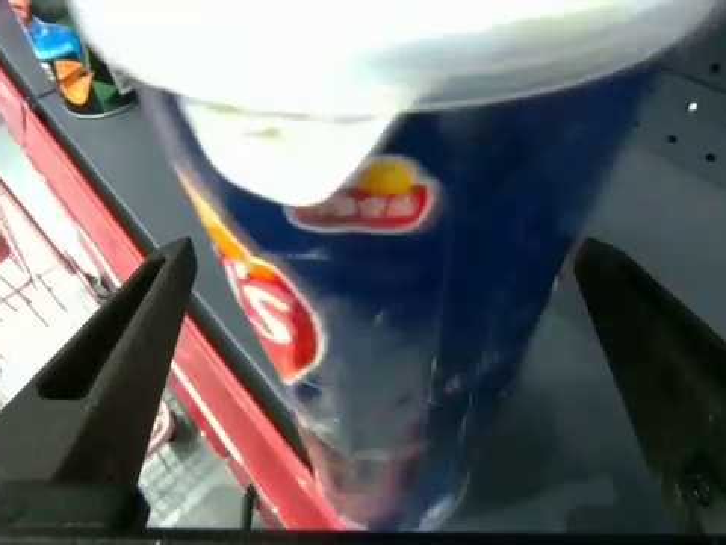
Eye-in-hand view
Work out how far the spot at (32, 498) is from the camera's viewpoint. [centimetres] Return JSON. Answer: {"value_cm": 6}
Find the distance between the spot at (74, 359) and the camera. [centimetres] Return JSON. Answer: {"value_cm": 8}
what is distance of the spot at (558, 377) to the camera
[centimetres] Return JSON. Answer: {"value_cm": 24}
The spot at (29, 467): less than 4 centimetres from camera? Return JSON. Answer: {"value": false}
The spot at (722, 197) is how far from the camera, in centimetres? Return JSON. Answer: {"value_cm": 31}
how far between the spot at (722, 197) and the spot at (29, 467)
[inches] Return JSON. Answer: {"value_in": 14}
